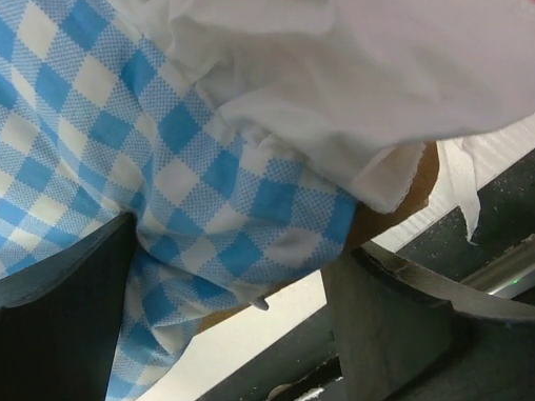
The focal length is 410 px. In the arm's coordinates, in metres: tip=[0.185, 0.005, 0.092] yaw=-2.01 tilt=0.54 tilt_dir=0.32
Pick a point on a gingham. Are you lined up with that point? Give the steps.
Gingham: pixel (44, 122)
Going straight down, the gripper lands at: (226, 221)
Error right in the picture ~ -0.059 m
Error up in the picture ~ 0.036 m
Picture right, in the arm's axes = (cos(yaw), sin(yaw)) = (cos(-2.01), sin(-2.01)) = (-0.425, -0.905)
Picture up, in the arm's axes = (-sin(yaw), cos(yaw)) = (0.905, -0.425)
Move = error right * picture right + error up * picture up = -0.059 * (-0.425, -0.905) + 0.036 * (0.905, -0.425) = (0.058, 0.038) m
Target = tip + move = (0.185, 0.005) + (0.058, 0.038) = (0.243, 0.043) m
Distance to move = sqrt(0.058**2 + 0.038**2) = 0.069 m
Lined up (within 0.02 m)? 0.069 >= 0.02, so no
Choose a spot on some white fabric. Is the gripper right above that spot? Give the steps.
White fabric: pixel (351, 43)
Going straight down, the gripper lands at: (226, 221)
Error right in the picture ~ 0.036 m
Error up in the picture ~ 0.069 m
Picture right, in the arm's axes = (cos(yaw), sin(yaw)) = (cos(-2.01), sin(-2.01)) = (-0.425, -0.905)
Picture up, in the arm's axes = (-sin(yaw), cos(yaw)) = (0.905, -0.425)
Move = error right * picture right + error up * picture up = 0.036 * (-0.425, -0.905) + 0.069 * (0.905, -0.425) = (0.047, -0.062) m
Target = tip + move = (0.185, 0.005) + (0.047, -0.062) = (0.232, -0.057) m
Distance to move = sqrt(0.047**2 + (-0.062)**2) = 0.078 m
Lined up (within 0.02 m)? 0.078 >= 0.02, so no
